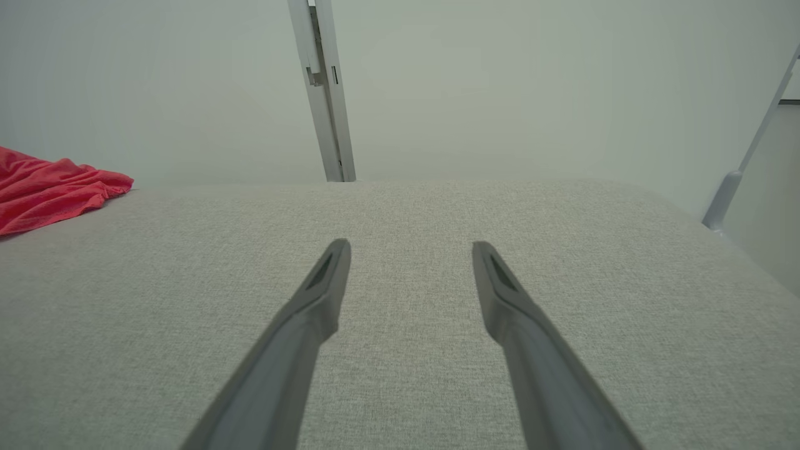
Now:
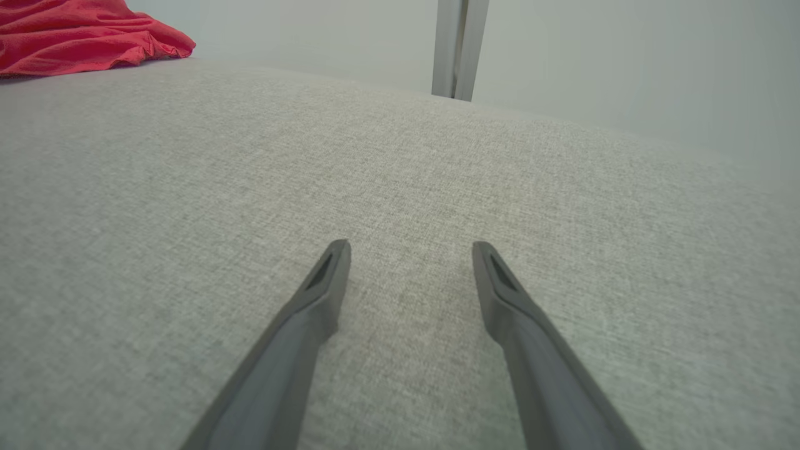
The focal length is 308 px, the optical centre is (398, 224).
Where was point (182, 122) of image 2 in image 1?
[169, 240]
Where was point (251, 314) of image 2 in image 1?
[249, 303]
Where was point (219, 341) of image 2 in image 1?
[240, 314]
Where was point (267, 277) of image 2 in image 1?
[251, 291]
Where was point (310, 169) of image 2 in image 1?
[255, 246]
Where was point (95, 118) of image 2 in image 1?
[107, 250]
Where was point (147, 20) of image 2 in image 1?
[94, 171]
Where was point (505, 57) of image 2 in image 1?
[367, 140]
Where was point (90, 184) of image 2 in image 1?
[138, 283]
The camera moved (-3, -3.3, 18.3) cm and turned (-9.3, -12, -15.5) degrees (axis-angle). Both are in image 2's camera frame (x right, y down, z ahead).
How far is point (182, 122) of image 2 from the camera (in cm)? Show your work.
Match in image 1: (169, 240)
Lens distortion: small
Without the rotation = (169, 240) rotated by (9.3, 12, 15.5) degrees = (263, 144)
Parallax in x = 263 − 182 = 81 px
Pixels from centre = 263 − 398 = -135 px
Depth = (focal length × move right − pixels from centre × move ahead) / parallax = (308 × (-3) − (-135) × 18.3) / 81 = (-924 − (-2470.5)) / 81 = 1546.5 / 81 = 19.1 cm
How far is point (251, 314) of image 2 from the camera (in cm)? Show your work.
Match in image 1: (249, 303)
Lens distortion: small
Without the rotation = (249, 303) rotated by (9.3, 12, 15.5) degrees = (316, 218)
Parallax in y = 218 − 314 = -96 px
Pixels from centre = 218 − 224 = -6 px
Depth = (focal length × move down − pixels from centre × move ahead) / parallax = (308 × (-3.3) − (-6) × 18.3) / (-96) = (-1016.4 − (-109.8)) / (-96) = -906.6 / (-96) = 9.4 cm
